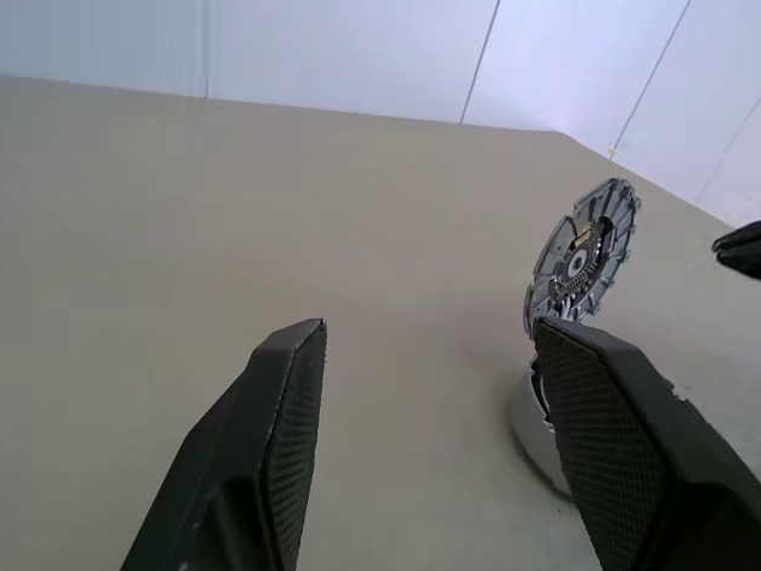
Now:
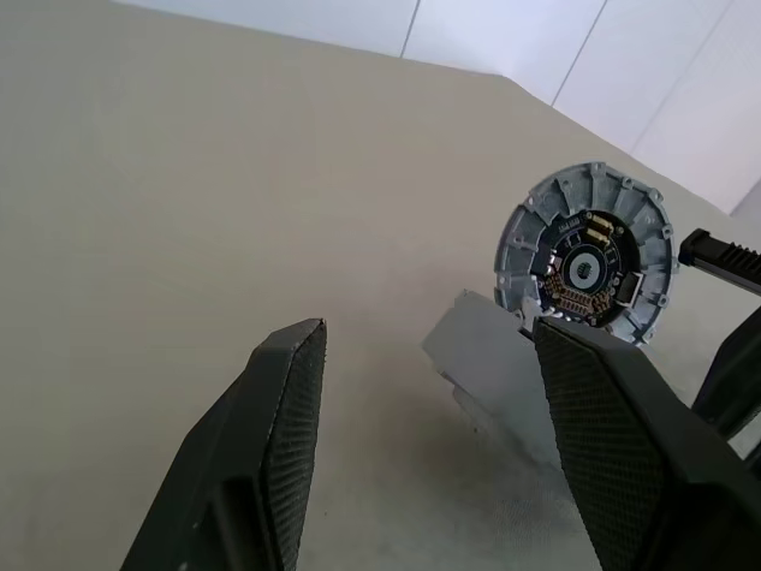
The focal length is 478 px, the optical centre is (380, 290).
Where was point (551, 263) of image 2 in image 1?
hidden
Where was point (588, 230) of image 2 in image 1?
moved
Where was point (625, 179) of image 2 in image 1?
moved
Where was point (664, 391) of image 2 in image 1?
on the gripper
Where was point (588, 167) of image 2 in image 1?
moved
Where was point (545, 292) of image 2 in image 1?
hidden
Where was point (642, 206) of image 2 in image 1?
moved
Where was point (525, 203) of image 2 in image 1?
moved
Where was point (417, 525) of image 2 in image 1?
out of view
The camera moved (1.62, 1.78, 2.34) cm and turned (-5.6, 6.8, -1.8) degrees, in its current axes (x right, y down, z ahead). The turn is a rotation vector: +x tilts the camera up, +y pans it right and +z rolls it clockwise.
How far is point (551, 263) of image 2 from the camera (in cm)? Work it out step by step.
In image 1: hidden, so can't triangulate
Depth by eye ~ 17.6 cm
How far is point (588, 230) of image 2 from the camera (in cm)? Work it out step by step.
In image 1: it moved, so can't triangulate
Depth by eye ~ 17.3 cm
